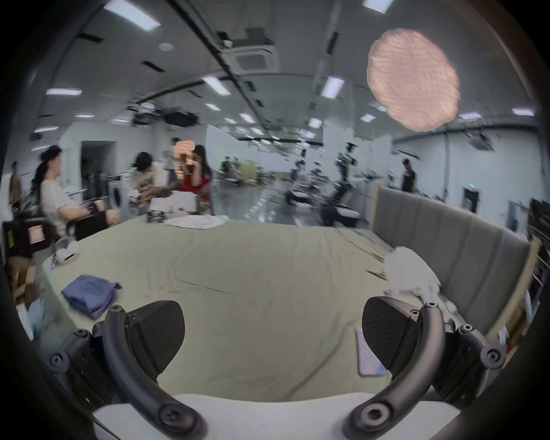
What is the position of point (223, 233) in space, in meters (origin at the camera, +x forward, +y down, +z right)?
(0.937, 0.078, -0.311)

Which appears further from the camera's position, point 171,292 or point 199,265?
point 199,265

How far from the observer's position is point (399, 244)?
0.778m

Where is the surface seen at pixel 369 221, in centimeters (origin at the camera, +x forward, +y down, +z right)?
(305.8, 2.8, 197.4)

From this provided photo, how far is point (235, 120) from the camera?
6.858 meters

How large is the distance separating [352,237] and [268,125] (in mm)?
7682

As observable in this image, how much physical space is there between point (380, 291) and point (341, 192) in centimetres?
245.1

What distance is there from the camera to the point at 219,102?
19.183 feet

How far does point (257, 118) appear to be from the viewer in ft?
22.548

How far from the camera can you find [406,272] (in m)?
0.502

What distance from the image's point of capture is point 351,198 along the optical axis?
4.128 metres

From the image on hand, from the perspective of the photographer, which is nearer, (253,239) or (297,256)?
(297,256)

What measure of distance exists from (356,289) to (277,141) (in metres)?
7.928

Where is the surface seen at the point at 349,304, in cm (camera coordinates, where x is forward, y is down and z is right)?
(44.9, 27.1, 24.2)

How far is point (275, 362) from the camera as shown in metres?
0.265

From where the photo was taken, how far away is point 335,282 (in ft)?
1.837

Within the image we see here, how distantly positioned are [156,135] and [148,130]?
520 millimetres

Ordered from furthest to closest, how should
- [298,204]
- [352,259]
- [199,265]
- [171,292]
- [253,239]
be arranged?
1. [298,204]
2. [253,239]
3. [352,259]
4. [199,265]
5. [171,292]

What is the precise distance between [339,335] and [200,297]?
1.348 ft

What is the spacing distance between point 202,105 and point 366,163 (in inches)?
281.74

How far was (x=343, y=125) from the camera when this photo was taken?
5.145 meters

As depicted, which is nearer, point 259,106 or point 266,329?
point 266,329

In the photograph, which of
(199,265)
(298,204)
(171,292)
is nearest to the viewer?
(171,292)
